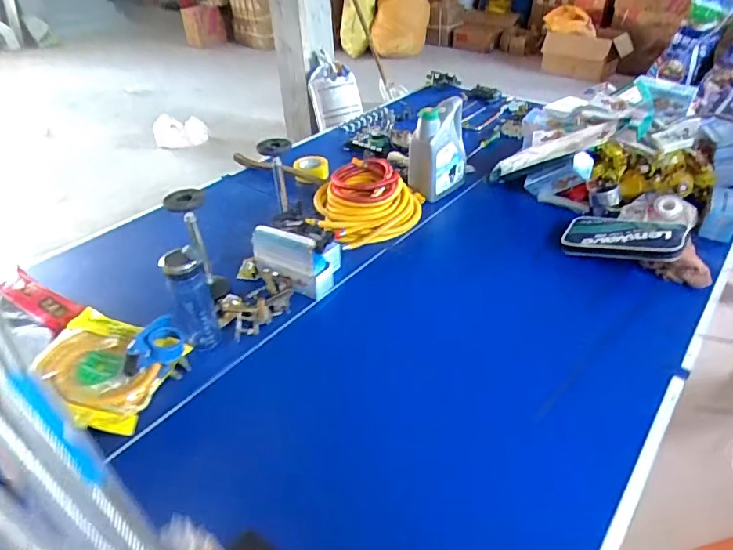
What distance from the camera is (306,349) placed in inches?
48.74

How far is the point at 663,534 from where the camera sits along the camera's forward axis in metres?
1.502

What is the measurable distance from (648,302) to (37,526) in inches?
54.42

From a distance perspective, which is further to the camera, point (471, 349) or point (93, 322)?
point (471, 349)

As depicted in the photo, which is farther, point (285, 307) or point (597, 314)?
point (597, 314)

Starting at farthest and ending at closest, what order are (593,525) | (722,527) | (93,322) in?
(722,527)
(593,525)
(93,322)

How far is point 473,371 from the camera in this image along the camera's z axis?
1417 millimetres

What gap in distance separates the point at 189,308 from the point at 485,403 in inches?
34.07

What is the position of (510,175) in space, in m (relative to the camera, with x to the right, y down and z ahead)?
(0.517, -0.359, 1.747)

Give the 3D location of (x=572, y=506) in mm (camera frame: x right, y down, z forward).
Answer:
(550, 617, 1294)

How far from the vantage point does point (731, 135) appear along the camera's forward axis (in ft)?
6.380

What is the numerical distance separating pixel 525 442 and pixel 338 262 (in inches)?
28.68

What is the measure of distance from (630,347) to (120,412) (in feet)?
4.037

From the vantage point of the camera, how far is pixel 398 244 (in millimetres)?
1464

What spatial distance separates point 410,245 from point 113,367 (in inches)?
33.23

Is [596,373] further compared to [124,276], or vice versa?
[124,276]

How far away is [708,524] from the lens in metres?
1.507

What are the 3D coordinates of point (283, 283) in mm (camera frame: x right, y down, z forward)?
(-214, 21, 1259)

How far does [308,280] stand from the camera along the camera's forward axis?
123.8cm

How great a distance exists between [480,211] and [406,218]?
0.859ft

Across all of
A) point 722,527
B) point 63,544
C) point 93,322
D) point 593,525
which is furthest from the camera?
point 722,527

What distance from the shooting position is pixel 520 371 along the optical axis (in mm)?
1401

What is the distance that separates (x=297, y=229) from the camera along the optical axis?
1332mm
